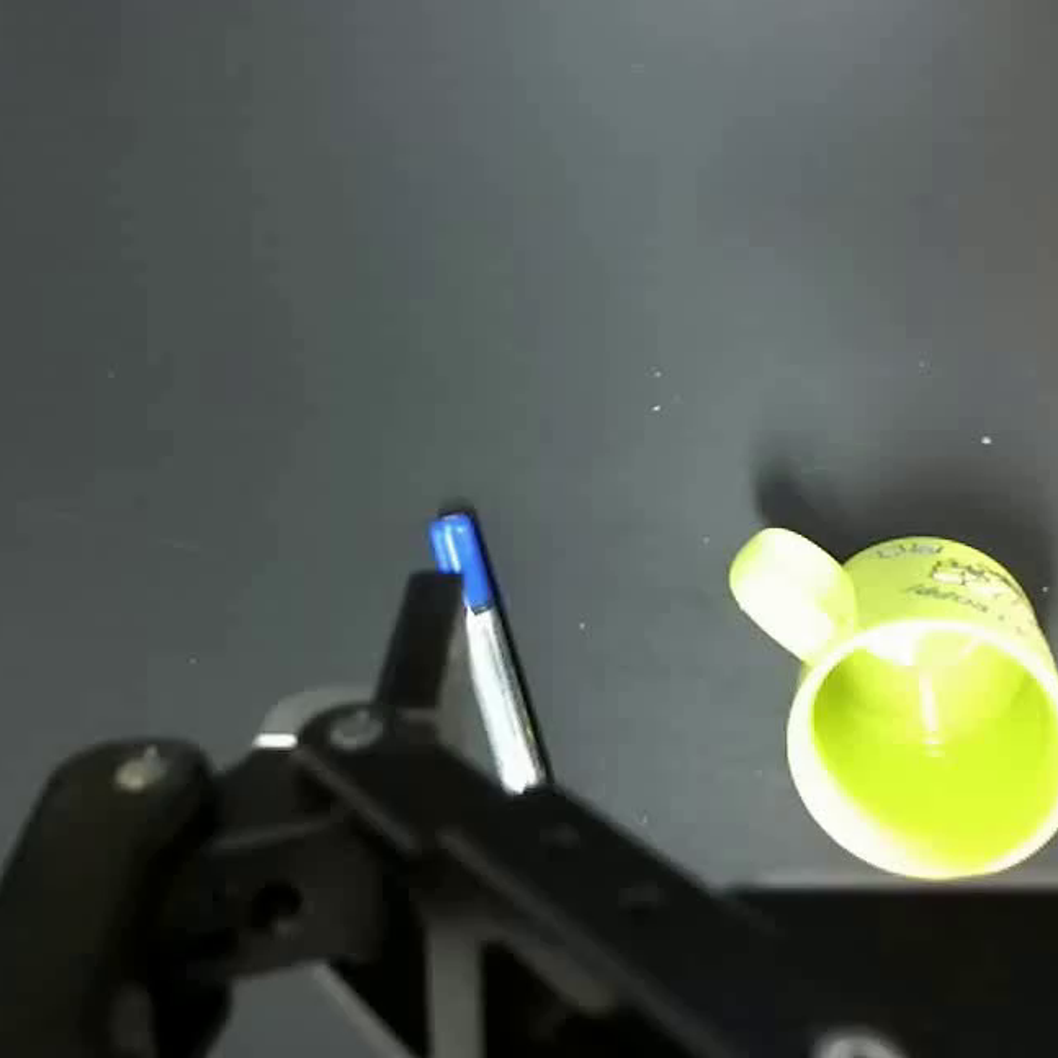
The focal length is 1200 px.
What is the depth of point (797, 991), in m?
0.07
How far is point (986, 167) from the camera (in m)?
0.41
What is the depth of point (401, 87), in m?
0.46
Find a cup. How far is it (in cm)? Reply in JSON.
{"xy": [932, 733], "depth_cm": 44.9}
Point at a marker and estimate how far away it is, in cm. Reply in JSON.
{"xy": [453, 532], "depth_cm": 48.5}
